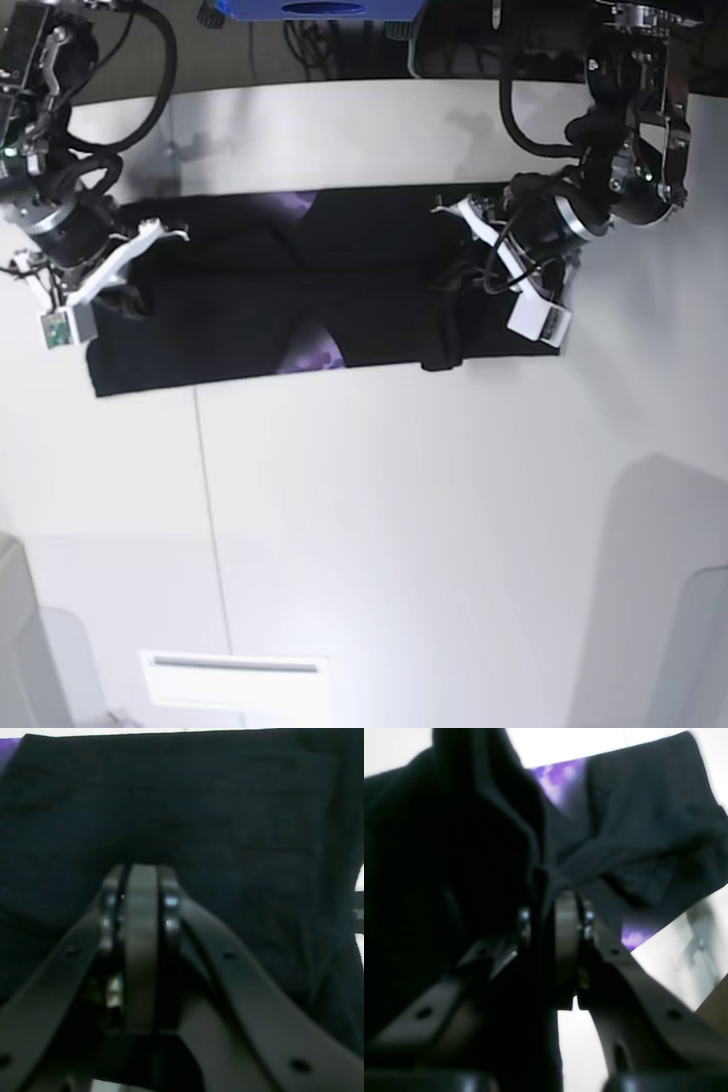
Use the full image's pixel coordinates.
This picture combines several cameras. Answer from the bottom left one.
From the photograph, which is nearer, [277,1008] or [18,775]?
[277,1008]

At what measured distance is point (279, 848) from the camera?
190mm

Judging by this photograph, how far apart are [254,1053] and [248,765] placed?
16.7cm

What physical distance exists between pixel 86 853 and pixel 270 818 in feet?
0.309

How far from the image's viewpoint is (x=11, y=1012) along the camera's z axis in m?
0.065

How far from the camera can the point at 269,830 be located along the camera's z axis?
0.628ft

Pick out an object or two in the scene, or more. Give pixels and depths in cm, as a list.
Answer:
- T-shirt (148, 817): 19.9 cm

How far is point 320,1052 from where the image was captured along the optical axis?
6.1 cm

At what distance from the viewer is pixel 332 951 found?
0.181 metres

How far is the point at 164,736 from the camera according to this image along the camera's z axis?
206mm

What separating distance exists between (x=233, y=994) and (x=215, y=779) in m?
0.150

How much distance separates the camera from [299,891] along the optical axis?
0.609 ft

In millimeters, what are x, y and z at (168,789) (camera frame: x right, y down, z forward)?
(-7, -62, 200)

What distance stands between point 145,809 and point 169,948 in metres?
0.123

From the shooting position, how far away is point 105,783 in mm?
203

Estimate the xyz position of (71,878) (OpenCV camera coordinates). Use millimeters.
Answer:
(-59, -17, 197)
